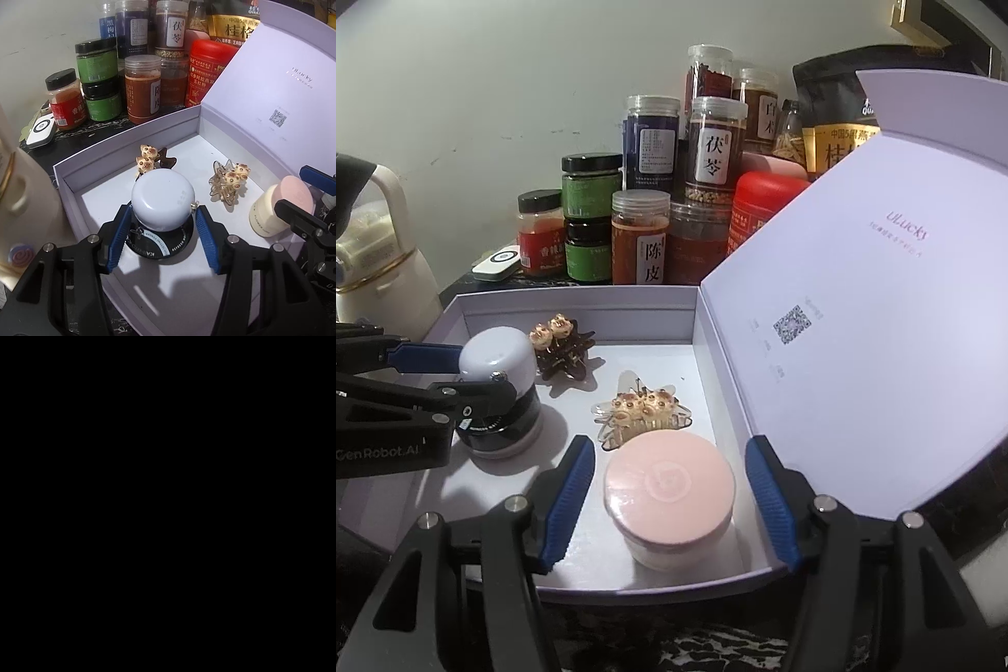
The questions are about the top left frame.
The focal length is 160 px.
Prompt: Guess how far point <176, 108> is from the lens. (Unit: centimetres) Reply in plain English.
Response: The distance between the camera and point <176, 108> comes out to 31.0 centimetres.

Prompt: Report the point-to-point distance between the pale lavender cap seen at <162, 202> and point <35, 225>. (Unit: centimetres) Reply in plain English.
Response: The real-world distance between the pale lavender cap seen at <162, 202> and point <35, 225> is approximately 9.1 centimetres.

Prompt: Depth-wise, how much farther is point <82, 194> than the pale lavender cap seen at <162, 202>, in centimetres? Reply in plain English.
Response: In this image, point <82, 194> is behind the pale lavender cap seen at <162, 202> by roughly 6.8 centimetres.

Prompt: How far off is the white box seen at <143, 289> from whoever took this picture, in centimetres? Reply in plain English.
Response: The z-distance from the camera to the white box seen at <143, 289> is 12.0 centimetres.

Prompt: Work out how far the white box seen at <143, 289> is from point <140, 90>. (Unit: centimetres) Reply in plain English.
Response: The segment joining the white box seen at <143, 289> and point <140, 90> has a length of 26.6 centimetres.

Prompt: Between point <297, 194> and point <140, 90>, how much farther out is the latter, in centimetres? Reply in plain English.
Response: Point <140, 90> is farther from the camera than point <297, 194> by 11.0 centimetres.

